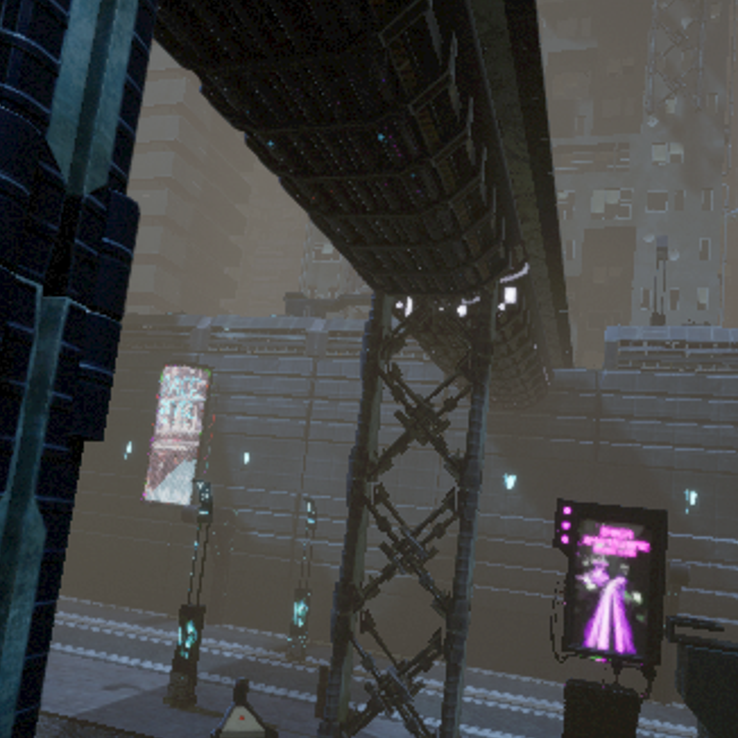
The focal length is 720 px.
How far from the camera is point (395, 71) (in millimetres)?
9104

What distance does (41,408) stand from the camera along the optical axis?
340 cm

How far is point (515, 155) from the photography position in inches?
541

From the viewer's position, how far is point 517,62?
36.4 feet

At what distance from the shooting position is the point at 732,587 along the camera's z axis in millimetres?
25487

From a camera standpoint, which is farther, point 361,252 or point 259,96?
point 361,252

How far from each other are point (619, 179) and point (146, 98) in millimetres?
35930

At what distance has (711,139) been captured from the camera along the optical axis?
1726 inches

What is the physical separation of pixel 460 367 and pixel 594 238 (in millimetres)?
33120

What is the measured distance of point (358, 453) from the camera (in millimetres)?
16518

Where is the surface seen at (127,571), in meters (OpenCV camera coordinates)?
(-11.15, 9.39, 32.75)

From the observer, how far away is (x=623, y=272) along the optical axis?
157ft

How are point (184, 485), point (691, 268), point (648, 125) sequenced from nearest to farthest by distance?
point (184, 485) → point (691, 268) → point (648, 125)

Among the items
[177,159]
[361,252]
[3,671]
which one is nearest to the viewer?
[3,671]

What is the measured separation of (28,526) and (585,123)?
5001 cm

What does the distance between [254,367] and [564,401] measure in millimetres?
13712

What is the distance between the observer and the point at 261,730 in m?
15.5

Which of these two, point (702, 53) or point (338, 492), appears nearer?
point (338, 492)

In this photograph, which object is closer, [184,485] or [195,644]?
[195,644]

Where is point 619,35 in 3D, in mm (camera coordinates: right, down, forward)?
(16766, -22296, 50426)

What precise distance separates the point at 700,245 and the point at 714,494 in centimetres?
2089

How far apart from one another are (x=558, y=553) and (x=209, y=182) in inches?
1843

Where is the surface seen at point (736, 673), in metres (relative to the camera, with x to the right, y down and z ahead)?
(6.97, 5.80, 13.53)
